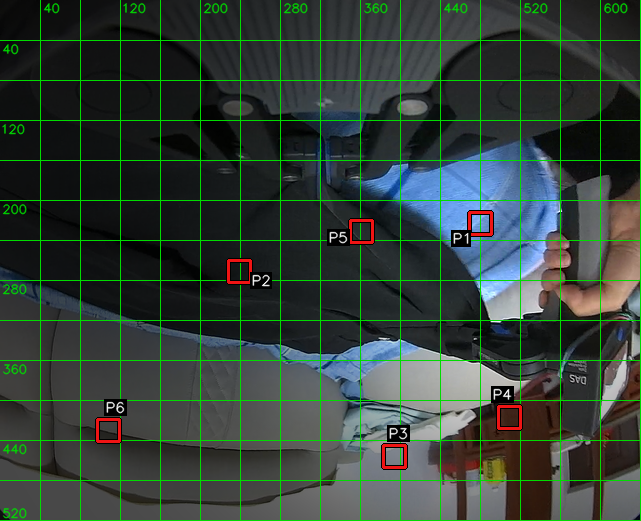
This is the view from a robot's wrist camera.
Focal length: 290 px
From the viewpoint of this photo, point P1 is 11.1 inches away.
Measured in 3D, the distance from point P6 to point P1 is 27.1 inches.
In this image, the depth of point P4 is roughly 24.3 inches.
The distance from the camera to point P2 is 9.6 inches.
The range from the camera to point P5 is 7.4 inches.
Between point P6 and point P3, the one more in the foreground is point P6.
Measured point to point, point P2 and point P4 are 31.0 inches apart.
